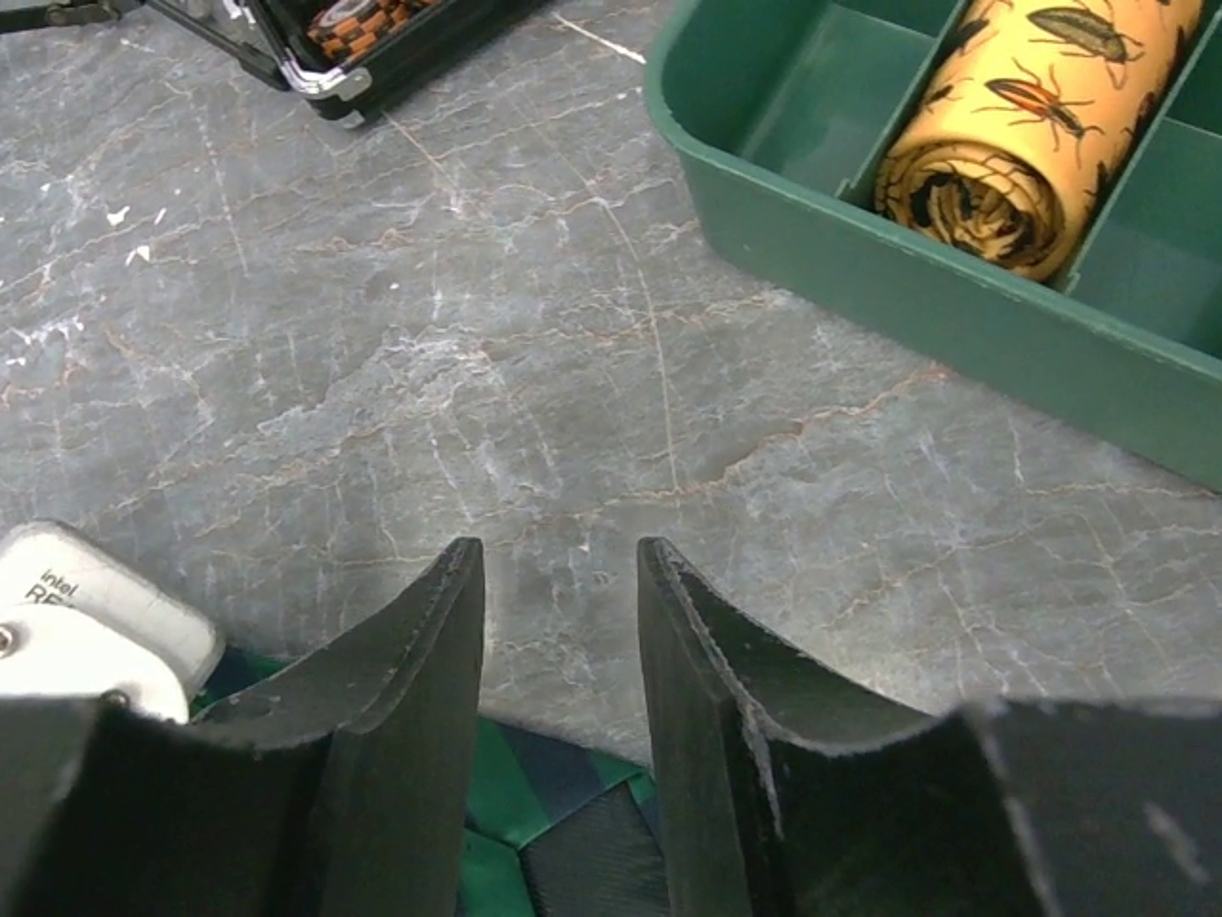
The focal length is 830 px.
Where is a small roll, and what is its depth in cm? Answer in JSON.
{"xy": [1009, 153], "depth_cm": 20.4}
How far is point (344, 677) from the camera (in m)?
0.085
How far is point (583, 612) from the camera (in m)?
0.280
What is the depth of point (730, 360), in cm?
28.7
